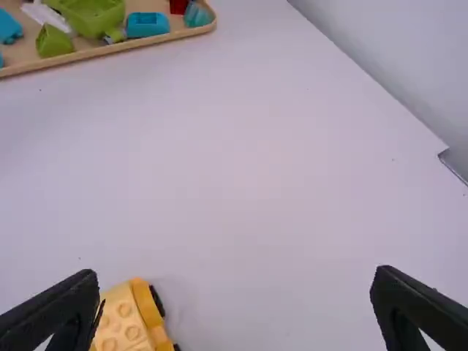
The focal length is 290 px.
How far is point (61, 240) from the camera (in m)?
0.259
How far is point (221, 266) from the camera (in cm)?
26.0
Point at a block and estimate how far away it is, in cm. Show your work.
Location: (53, 42)
Edge pixels: (36, 42), (67, 36)
Span in pixels = √((67 − 36)² + (42 − 36)²) = 32 px
True span ≈ 3.9 cm
Distance = focal length × true span / span in pixels = 290 × 3.9 / 32 = 35.3 cm
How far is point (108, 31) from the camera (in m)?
0.381
